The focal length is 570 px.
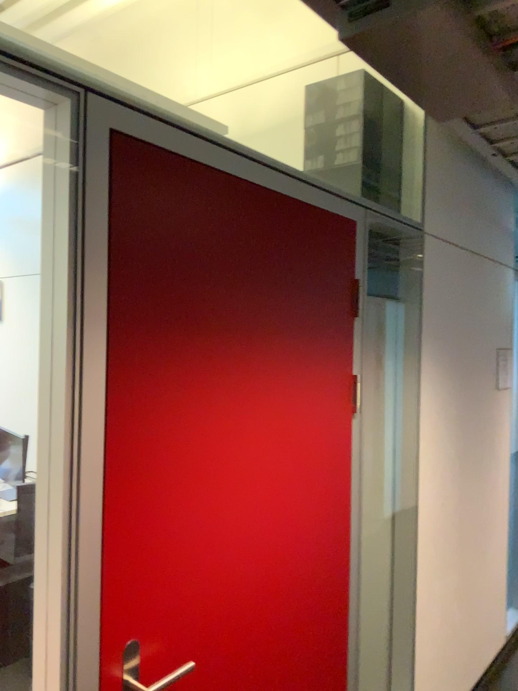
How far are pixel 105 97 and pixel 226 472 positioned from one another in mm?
838

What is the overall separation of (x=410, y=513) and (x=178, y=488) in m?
1.33

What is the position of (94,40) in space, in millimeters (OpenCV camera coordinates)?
(-952, -1731, 3334)

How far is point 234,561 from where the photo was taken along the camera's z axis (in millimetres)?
1374

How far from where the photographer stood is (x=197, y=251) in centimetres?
125

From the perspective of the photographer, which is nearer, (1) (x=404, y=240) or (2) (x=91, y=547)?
(2) (x=91, y=547)

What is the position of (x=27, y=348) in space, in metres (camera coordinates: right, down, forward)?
(-1.69, 0.08, 4.20)

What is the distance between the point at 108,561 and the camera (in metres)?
1.07

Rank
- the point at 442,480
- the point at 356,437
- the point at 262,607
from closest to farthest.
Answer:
the point at 262,607, the point at 356,437, the point at 442,480

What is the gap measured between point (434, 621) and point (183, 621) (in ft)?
5.20

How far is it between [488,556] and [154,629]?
2.40 m

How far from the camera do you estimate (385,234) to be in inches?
86.6

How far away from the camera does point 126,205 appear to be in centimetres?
108

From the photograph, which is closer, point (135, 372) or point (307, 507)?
point (135, 372)

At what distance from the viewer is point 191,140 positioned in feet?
4.01

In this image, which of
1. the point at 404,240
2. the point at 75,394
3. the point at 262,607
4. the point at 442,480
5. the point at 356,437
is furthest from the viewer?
the point at 442,480

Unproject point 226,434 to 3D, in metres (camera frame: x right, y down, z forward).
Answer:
(-0.07, 0.23, 1.34)

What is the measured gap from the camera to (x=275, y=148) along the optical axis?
2.79m

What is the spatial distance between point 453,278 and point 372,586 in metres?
1.35

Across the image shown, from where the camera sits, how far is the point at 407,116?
2256 millimetres

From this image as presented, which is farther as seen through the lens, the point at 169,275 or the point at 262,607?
the point at 262,607

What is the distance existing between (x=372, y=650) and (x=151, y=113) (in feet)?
6.55

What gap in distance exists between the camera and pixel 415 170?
2.28 meters
